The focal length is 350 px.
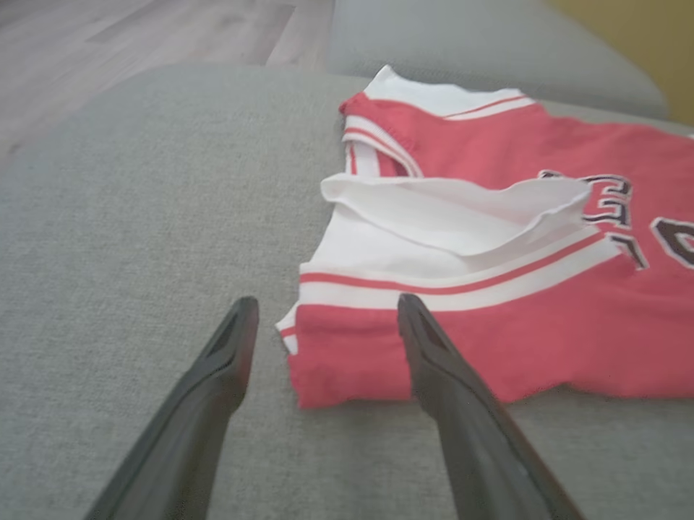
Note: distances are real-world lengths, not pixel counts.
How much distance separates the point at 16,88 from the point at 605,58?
1533 mm

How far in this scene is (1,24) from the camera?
1.380 meters

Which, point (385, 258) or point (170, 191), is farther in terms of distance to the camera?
point (170, 191)

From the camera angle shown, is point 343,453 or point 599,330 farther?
point 599,330

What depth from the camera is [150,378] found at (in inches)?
5.17

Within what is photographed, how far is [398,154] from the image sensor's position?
8.44 inches

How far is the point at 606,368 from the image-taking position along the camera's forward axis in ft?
0.469

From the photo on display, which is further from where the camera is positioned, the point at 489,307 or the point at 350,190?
the point at 350,190

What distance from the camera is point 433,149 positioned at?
0.242m

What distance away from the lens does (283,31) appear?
1660 millimetres

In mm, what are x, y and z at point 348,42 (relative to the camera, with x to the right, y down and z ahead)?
(2, -359, 591)

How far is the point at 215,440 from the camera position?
0.069 meters

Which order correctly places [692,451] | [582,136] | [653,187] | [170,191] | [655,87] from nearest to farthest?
[692,451] → [170,191] → [653,187] → [582,136] → [655,87]

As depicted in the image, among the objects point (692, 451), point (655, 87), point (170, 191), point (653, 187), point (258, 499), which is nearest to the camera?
point (258, 499)

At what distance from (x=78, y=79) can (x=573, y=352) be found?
1499 mm

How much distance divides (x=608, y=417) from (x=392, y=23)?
635 mm

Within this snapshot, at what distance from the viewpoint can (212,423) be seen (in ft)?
0.220

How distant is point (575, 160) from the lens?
0.861ft

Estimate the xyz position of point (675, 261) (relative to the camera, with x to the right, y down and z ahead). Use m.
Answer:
(0.186, 0.001, 0.204)

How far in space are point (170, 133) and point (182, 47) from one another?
1.465 metres

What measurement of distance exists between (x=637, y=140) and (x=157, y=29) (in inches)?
73.19

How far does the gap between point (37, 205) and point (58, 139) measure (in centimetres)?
8.9

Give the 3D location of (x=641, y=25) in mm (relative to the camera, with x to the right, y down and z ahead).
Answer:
(589, -470, 721)
